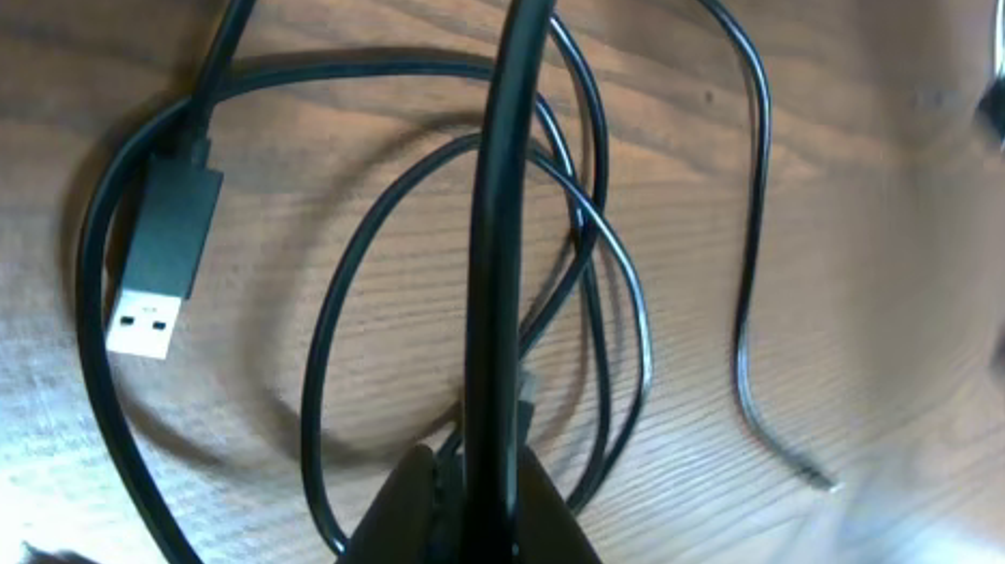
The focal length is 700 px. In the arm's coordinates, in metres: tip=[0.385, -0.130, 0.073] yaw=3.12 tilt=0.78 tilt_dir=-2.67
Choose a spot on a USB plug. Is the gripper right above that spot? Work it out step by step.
USB plug: at (164, 270)
Where the gripper would land: (228, 354)
Offset right in the image ≈ -0.014 m
Offset up in the image ≈ 0.021 m
Image right, in the arm's axes = (cos(yaw), sin(yaw)) = (cos(3.12), sin(3.12)) = (-1.000, 0.022)
Image up, in the arm's axes = (-sin(yaw), cos(yaw)) = (-0.022, -1.000)
Move = offset right × image right + offset up × image up = -0.014 × (-1.000, 0.022) + 0.021 × (-0.022, -1.000) = (0.014, -0.021) m
New position = tip + move = (0.385, -0.130) + (0.014, -0.021) = (0.399, -0.151) m
Distance to move = √(0.014² + (-0.021)²) = 0.025 m
Lined up (within 0.02 m)? 0.025 ≥ 0.02, so no
